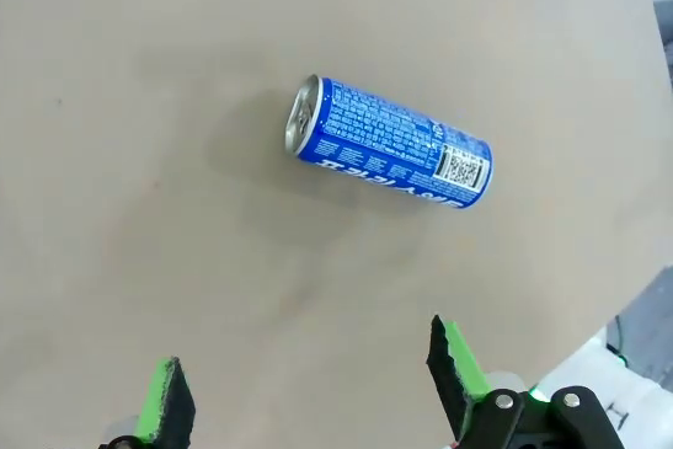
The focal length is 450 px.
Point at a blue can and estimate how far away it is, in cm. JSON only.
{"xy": [343, 129], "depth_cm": 24.5}
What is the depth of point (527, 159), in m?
0.343
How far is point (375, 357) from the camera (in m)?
0.342
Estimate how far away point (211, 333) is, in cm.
30.3
